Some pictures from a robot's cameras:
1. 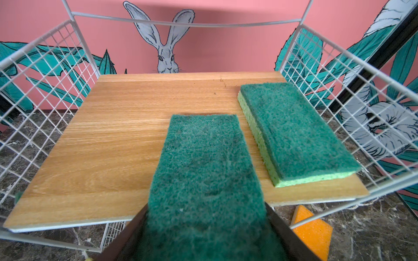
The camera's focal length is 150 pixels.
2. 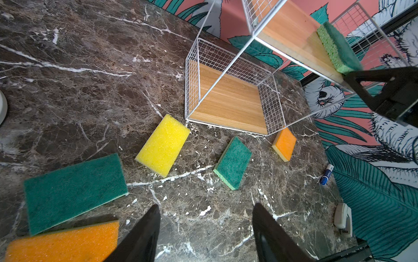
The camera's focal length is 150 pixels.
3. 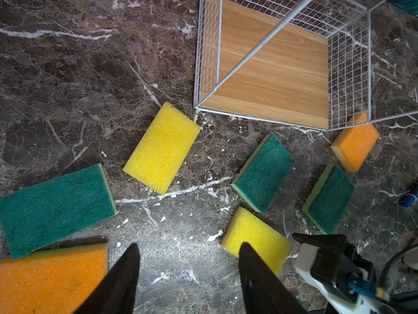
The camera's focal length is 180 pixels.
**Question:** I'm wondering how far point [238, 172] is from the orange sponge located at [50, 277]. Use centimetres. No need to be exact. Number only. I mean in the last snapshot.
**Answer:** 30

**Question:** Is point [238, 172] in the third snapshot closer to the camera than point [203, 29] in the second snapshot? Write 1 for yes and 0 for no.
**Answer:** 1

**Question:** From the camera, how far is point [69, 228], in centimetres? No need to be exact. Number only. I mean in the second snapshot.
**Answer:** 21

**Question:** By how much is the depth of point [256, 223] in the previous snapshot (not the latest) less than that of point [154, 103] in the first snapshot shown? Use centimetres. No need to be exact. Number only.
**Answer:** 10

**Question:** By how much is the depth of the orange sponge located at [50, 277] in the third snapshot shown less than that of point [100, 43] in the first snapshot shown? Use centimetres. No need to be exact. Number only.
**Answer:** 21

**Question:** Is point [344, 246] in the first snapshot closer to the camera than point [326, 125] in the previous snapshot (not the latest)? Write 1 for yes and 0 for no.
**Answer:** 1

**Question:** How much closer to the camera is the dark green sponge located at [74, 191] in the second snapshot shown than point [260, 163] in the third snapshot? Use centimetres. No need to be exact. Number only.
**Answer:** 10

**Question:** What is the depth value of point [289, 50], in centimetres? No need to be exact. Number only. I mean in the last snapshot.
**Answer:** 37

